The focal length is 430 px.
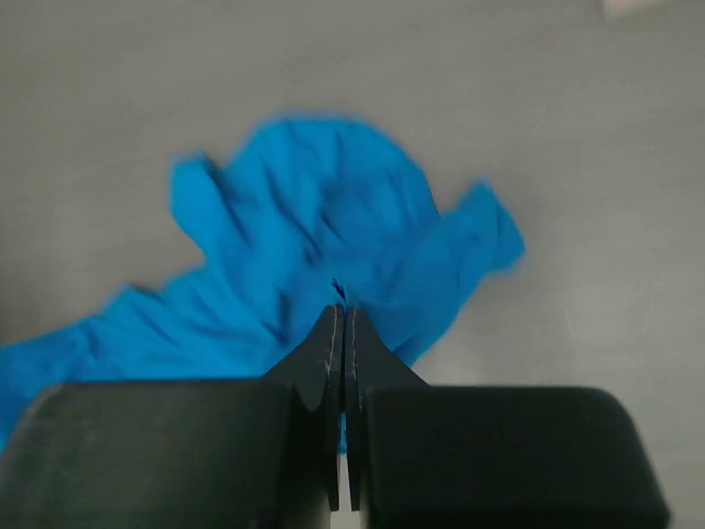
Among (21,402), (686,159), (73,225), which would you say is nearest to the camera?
(686,159)

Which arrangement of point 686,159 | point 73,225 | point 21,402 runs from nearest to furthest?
point 686,159
point 21,402
point 73,225

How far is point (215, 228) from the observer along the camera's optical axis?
369 millimetres

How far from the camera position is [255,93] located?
0.388 metres

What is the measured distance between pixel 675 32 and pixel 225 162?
36.3 cm

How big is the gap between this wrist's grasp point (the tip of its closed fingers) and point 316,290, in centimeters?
21.3

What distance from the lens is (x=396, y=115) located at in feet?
1.156

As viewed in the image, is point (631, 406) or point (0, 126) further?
point (0, 126)

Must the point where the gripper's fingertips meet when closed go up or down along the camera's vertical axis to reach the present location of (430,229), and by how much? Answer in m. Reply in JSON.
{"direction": "up", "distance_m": 0.045}

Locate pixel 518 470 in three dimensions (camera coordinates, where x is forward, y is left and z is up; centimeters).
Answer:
(3.1, -1.2, -1.5)

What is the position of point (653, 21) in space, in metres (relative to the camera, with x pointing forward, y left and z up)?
(0.303, -0.212, 0.172)

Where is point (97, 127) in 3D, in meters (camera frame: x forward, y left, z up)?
(0.436, 0.262, 0.140)

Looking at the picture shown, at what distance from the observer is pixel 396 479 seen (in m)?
0.031

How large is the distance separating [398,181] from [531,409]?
0.324 metres

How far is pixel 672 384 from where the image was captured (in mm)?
295

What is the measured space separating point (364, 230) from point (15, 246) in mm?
391

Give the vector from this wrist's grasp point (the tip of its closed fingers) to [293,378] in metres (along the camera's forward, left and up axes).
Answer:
(-0.067, 0.009, -0.004)

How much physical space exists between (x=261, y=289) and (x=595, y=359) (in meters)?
0.262

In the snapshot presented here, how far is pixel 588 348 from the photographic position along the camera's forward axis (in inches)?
12.21

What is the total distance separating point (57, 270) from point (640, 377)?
0.537 meters

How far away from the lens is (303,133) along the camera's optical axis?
0.366m

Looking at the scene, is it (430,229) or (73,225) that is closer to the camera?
(430,229)

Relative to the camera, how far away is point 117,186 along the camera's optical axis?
42.7 cm

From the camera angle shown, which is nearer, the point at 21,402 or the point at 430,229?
the point at 430,229

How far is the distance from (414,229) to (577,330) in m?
0.141

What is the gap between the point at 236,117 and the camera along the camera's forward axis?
39.2 centimetres

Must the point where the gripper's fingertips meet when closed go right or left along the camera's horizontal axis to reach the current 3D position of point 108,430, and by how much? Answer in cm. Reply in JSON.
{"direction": "left", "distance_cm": 1.6}
